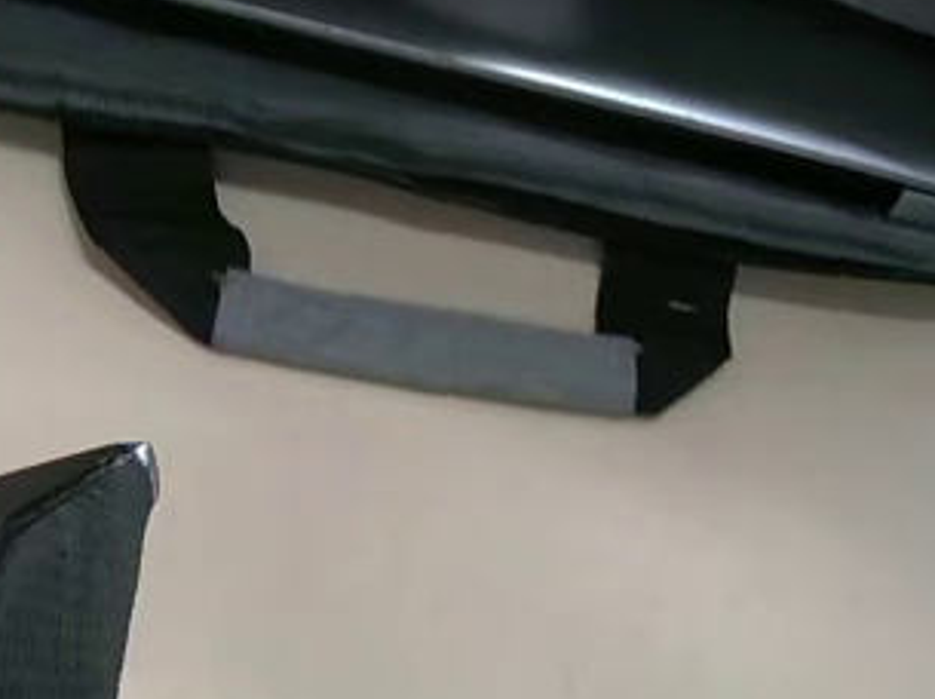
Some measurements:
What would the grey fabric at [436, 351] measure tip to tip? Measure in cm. 9.3
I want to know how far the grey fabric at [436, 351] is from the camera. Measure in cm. 26.5
